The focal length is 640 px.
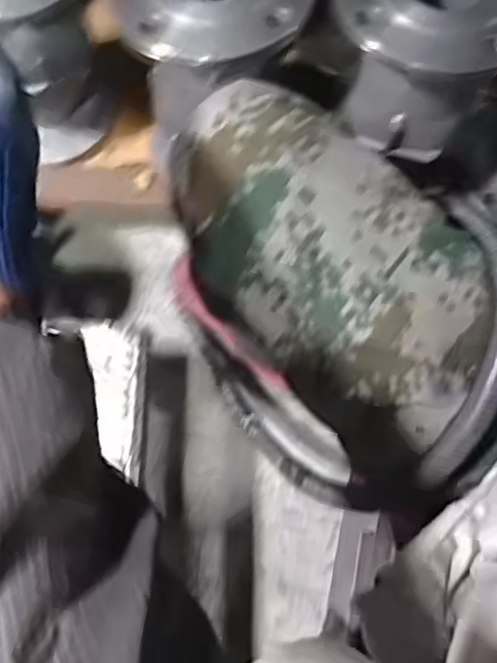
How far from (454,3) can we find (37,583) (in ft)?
1.74

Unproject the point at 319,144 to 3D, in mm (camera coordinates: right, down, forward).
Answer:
(45, -121, 400)

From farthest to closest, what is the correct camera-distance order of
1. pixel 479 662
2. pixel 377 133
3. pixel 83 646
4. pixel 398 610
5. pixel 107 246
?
pixel 107 246, pixel 377 133, pixel 398 610, pixel 479 662, pixel 83 646

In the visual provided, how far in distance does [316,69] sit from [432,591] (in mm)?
608

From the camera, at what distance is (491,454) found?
0.44 meters

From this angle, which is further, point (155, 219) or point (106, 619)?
point (155, 219)

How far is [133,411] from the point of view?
62.0 centimetres

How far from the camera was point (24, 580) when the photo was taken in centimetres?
21.5

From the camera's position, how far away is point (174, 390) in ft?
2.73

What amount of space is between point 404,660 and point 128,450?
317 millimetres

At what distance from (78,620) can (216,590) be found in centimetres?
58.1

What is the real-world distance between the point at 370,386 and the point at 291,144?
0.17 metres

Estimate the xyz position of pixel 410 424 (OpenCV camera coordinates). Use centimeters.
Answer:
(10.7, 5.8, 44.7)

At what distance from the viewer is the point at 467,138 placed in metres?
0.83

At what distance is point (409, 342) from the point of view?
0.41m

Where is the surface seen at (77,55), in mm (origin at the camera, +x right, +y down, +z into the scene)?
(-167, -271, 590)

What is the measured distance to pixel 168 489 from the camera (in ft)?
2.68

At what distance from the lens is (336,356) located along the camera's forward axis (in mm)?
441

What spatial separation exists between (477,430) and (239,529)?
428 mm

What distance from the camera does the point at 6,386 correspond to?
0.22 m

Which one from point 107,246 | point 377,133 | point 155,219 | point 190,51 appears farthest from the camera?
point 107,246

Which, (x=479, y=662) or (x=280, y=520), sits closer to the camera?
(x=479, y=662)

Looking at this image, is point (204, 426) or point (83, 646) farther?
point (204, 426)
